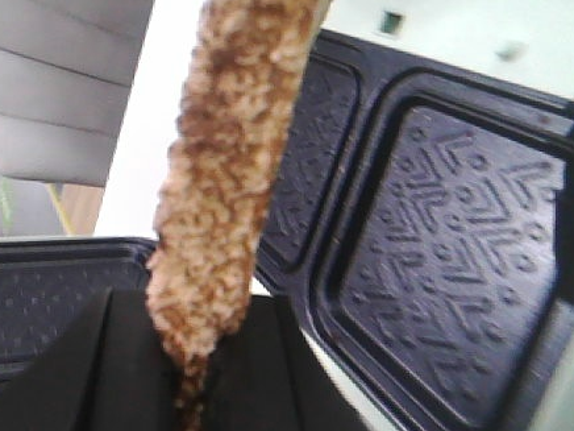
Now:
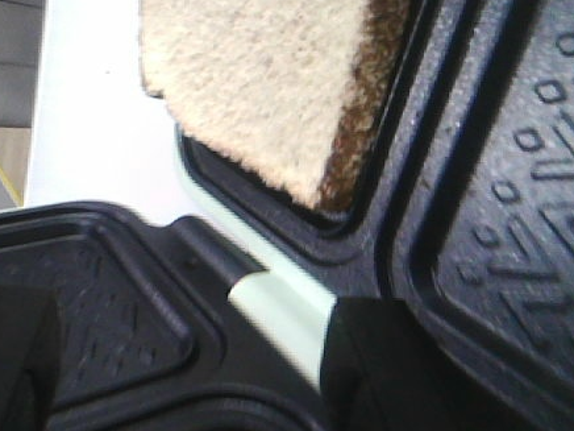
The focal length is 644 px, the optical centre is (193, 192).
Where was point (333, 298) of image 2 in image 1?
hidden
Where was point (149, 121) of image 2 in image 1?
hidden
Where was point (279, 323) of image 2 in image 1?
hidden
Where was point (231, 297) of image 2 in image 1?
hidden
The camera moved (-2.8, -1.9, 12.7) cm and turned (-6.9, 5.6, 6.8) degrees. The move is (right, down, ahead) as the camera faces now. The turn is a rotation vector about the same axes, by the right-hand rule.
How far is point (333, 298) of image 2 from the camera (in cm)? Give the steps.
Match in image 1: hidden, so can't triangulate
Depth ≈ 21.5 cm
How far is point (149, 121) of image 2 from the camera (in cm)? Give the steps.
Match in image 1: hidden, so can't triangulate
Depth ≈ 43.3 cm
